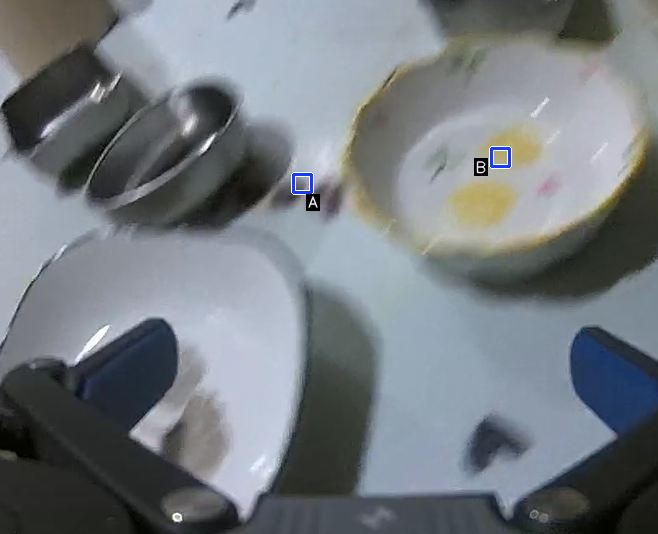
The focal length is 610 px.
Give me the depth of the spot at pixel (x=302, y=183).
37 centimeters.

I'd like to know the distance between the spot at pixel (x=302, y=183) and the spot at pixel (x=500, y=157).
12 centimeters.

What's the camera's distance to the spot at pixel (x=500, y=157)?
33 centimeters.

